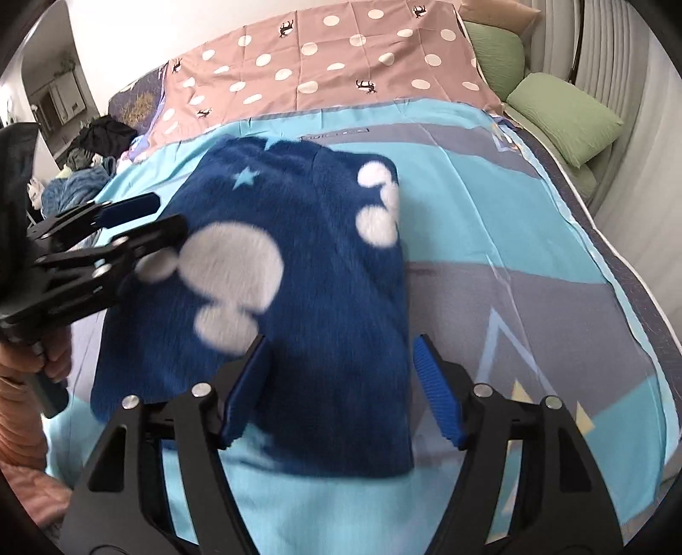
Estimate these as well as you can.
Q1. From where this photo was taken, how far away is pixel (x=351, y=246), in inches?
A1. Roughly 5.9 in from the viewpoint.

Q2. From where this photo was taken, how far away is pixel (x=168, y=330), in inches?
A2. Roughly 4.7 in from the viewpoint.

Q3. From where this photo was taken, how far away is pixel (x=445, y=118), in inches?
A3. Roughly 20.2 in from the viewpoint.

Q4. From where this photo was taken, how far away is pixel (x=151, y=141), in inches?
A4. Roughly 30.6 in from the viewpoint.

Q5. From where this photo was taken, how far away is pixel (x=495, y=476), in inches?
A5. Roughly 1.6 in from the viewpoint.

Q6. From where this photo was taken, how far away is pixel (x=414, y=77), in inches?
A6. Roughly 28.3 in from the viewpoint.

